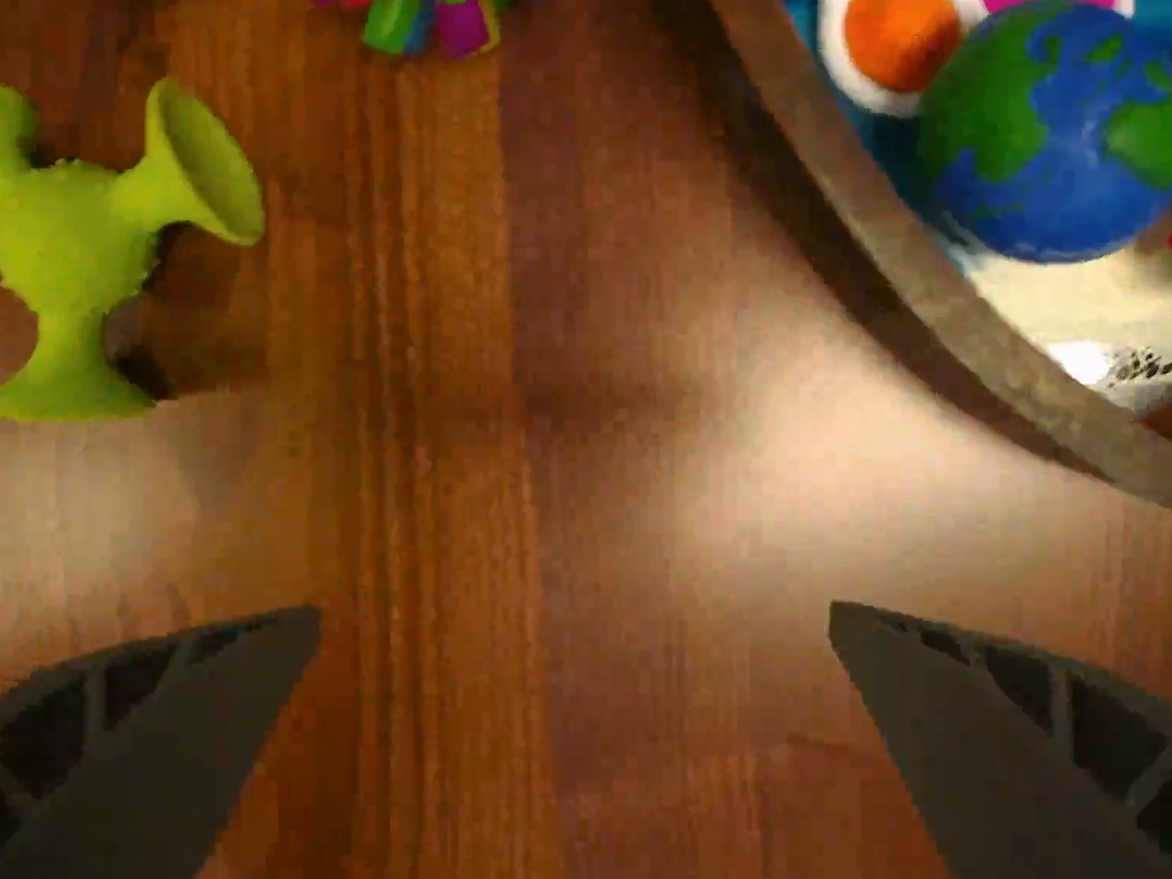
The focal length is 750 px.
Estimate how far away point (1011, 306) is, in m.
0.209
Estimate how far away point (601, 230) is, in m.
0.228
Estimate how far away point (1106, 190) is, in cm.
14.9
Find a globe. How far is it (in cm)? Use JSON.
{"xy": [1053, 118], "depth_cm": 14.7}
